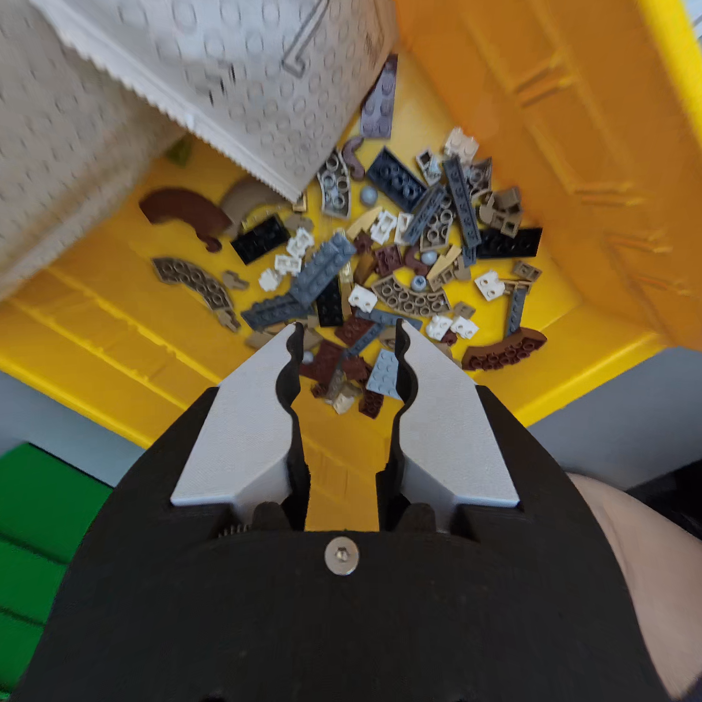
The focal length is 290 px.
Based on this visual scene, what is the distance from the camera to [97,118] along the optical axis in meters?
0.09

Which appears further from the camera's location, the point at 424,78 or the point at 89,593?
the point at 424,78

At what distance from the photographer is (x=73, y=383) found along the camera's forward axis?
12.8 centimetres

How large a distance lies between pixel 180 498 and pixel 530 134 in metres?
0.17

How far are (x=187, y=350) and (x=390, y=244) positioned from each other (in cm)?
13.9

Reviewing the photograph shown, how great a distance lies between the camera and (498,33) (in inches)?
3.71

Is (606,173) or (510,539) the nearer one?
(510,539)

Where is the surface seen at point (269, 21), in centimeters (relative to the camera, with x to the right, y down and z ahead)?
(-2.4, -9.7, 8.7)

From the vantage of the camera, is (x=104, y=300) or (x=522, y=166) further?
(x=104, y=300)

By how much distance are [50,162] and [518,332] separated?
230mm

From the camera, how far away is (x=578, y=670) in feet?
0.13

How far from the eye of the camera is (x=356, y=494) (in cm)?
20.4

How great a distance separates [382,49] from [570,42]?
83 millimetres

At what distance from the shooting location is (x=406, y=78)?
144 millimetres

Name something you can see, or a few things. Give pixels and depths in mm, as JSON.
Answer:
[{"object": "small light grey plate", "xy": [383, 374], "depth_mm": 217}, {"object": "white paper bag", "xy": [190, 76], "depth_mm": 85}, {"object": "yellow bin", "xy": [114, 342], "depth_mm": 150}, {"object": "green bin", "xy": [38, 513], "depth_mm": 183}]

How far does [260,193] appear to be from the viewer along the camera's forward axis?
0.16 meters

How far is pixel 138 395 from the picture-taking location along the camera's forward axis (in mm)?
144

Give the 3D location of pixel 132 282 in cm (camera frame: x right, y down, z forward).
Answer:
(-13.1, -4.1, 17.6)
